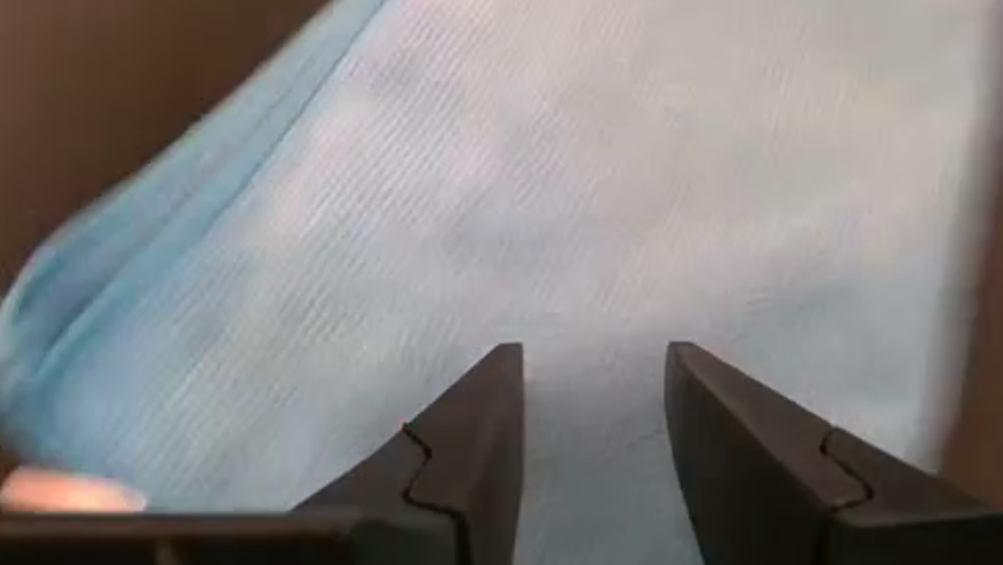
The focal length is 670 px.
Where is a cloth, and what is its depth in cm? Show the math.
Pixel: (602, 143)
Opposite edges: (130, 181), (953, 300)
Apparent size = √((953 − 130)² + (300 − 181)²) = 832 px
Actual size ≈ 17.7 cm
Depth = focal length × actual size ÷ apparent size = 670 × 17.7 ÷ 832 = 14.3 cm
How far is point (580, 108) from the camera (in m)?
0.16
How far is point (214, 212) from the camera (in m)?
0.14
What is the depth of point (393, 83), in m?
0.16
